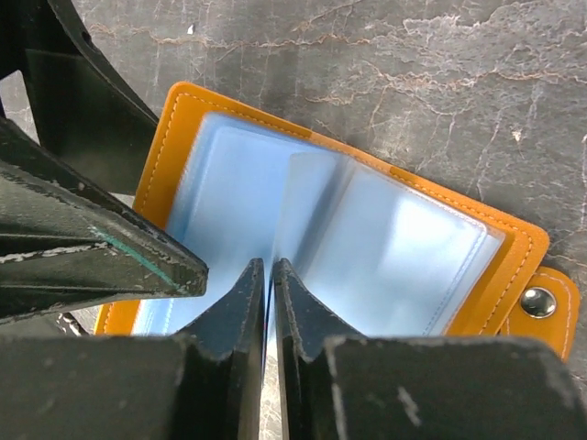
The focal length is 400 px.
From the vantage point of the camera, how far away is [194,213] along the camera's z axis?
0.453 ft

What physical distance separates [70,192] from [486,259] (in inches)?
5.06

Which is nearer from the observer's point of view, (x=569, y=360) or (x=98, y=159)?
(x=569, y=360)

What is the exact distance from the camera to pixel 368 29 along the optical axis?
165 millimetres

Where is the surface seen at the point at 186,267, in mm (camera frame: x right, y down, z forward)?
(-35, 15, 126)

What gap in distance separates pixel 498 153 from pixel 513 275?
1.72 inches

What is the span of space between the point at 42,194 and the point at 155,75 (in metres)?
0.150

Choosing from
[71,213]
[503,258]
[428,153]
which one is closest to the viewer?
[71,213]

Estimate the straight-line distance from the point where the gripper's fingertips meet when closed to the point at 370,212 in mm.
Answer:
43

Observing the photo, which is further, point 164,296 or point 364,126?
point 364,126

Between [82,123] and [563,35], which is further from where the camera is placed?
[82,123]

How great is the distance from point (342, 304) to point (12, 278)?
0.115 m

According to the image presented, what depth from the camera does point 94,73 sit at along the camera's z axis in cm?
14.5

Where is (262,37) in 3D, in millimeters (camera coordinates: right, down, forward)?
(-15, -88, 190)

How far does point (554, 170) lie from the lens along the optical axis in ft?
0.444

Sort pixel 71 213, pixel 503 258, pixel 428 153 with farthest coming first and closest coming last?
pixel 428 153
pixel 503 258
pixel 71 213

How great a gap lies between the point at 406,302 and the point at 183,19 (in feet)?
0.612

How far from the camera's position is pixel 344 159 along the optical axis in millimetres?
159

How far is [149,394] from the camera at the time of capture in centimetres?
3.1

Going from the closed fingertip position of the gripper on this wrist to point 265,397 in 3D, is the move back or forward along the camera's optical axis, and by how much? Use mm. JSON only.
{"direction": "forward", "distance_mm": 44}

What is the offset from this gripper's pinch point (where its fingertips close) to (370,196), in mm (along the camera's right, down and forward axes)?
(38, -26, 3)

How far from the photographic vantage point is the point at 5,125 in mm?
96

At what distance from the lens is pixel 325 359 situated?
36 mm

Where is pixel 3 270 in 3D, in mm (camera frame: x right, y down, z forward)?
(-91, 16, 119)

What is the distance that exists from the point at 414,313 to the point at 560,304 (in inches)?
1.76

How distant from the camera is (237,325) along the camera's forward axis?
8.4 centimetres

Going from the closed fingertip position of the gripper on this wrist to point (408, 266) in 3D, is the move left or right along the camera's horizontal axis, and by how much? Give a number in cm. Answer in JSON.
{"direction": "right", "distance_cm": 5.1}
